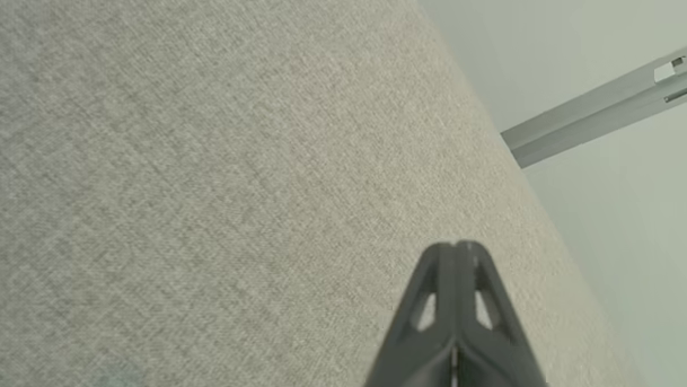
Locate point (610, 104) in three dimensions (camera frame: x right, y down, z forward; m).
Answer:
(0.347, -0.119, 0.672)

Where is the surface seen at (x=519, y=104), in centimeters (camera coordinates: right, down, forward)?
(23.7, -12.3, 71.5)

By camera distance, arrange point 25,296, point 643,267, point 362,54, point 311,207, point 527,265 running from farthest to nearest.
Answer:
1. point 643,267
2. point 527,265
3. point 362,54
4. point 311,207
5. point 25,296

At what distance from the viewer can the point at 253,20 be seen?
0.226 m

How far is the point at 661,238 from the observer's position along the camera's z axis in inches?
29.12

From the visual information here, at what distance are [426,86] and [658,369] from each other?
2.632ft

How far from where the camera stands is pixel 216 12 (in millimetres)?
211

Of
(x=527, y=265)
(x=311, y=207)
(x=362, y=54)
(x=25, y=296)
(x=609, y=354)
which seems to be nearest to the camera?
(x=25, y=296)

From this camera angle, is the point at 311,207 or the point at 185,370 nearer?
the point at 185,370

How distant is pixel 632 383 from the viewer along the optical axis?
1.467 feet

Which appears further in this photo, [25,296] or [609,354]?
[609,354]

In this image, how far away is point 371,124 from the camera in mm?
263

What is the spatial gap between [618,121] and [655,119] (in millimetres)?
47

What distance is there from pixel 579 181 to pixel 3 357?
747mm

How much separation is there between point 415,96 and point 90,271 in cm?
21.1

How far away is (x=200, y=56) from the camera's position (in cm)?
19.8

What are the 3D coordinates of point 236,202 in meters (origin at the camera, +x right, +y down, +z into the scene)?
(-0.033, 0.003, 0.186)

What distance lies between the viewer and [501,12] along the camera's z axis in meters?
0.663

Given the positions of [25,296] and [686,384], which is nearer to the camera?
[25,296]

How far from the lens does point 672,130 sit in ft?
2.167

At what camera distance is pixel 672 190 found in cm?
69.8

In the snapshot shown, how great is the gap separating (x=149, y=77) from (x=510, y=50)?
0.590 m

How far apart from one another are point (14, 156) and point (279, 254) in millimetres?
79
